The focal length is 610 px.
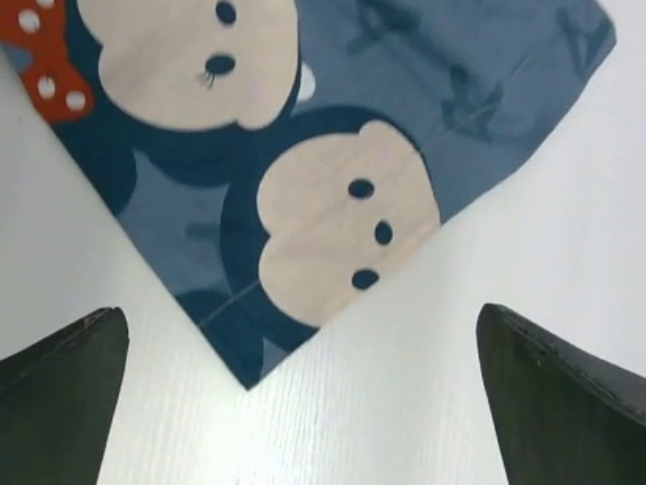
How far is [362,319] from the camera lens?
1.302ft

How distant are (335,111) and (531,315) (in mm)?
209

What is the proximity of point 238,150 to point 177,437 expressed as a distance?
0.560ft

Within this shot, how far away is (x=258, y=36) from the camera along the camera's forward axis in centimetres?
37.6

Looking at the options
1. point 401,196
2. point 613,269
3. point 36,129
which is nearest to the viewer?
point 36,129

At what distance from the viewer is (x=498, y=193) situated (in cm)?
44.8

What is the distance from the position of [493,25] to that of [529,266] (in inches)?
7.02

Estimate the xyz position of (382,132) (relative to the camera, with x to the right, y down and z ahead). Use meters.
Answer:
(0.039, -0.073, 0.409)

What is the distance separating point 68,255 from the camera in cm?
32.4

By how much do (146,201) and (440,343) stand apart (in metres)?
0.217

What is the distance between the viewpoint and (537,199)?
1.521ft

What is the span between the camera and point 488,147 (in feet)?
1.458

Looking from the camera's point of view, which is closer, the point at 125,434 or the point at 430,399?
the point at 125,434

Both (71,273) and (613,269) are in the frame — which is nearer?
(71,273)

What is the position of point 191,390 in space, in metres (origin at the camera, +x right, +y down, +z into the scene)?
(-0.076, 0.085, 0.349)

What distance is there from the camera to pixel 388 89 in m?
0.413

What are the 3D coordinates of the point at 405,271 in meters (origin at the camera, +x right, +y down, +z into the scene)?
(0.055, 0.019, 0.412)

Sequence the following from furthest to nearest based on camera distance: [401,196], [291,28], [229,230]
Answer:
[401,196], [291,28], [229,230]

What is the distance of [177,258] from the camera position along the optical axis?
34.8 centimetres

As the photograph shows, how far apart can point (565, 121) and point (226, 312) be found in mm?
303

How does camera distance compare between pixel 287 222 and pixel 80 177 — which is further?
pixel 287 222

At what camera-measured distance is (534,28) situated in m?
0.465

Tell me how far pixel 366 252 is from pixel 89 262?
171mm
